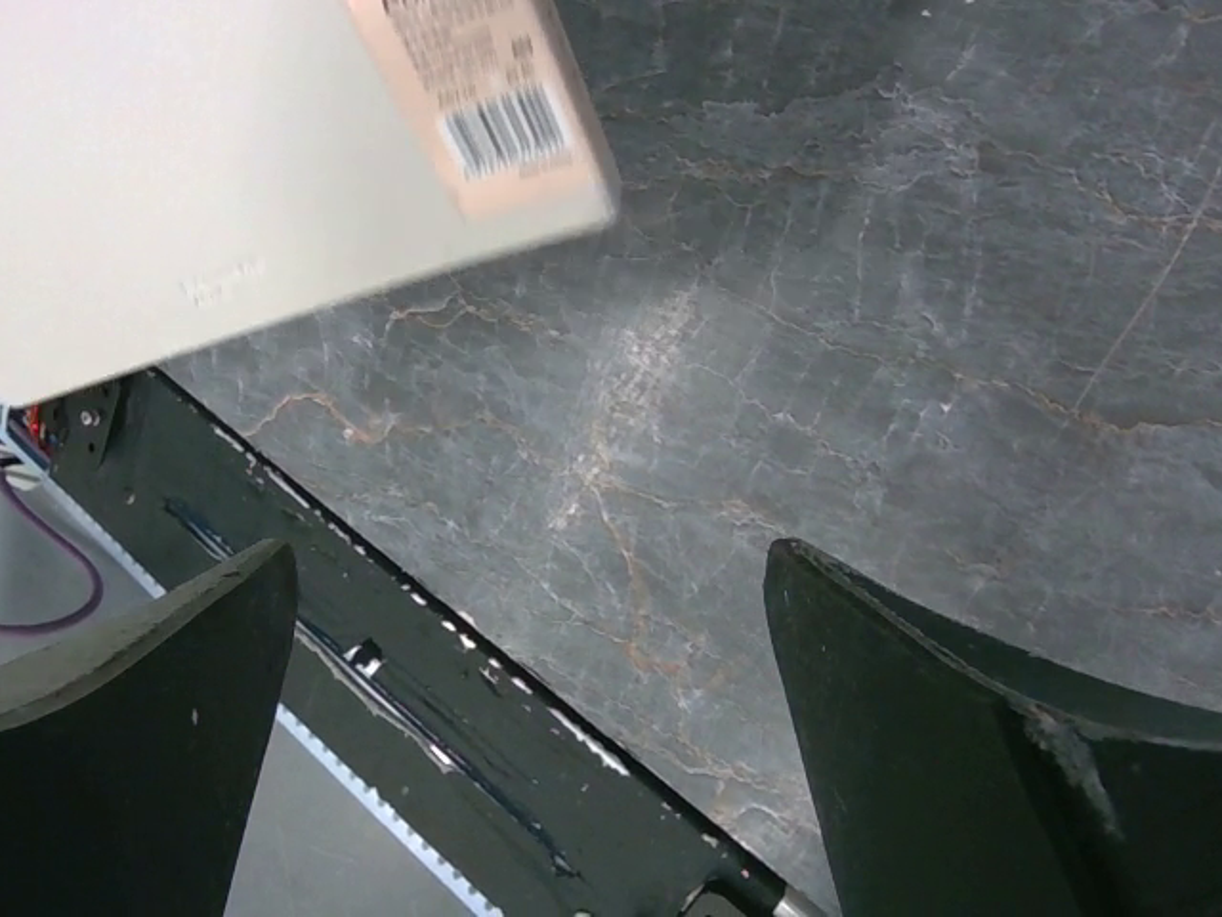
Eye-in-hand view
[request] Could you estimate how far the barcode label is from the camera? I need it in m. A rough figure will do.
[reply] approx. 0.20 metres
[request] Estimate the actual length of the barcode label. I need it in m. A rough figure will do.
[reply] approx. 0.03 metres
